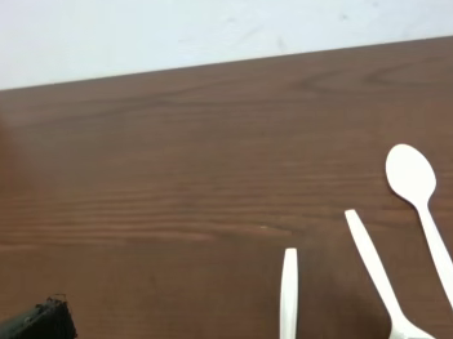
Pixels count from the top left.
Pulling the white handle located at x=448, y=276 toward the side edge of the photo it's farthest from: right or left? left
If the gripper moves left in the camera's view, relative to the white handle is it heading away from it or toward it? away from it
